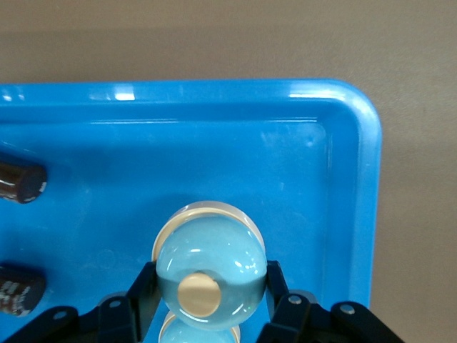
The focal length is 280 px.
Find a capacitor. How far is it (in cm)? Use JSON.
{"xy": [23, 286], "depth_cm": 21.0}
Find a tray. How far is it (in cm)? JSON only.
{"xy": [286, 150], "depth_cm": 20.0}
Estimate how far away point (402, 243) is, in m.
0.21
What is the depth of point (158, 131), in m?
0.20
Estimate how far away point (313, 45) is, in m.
0.19
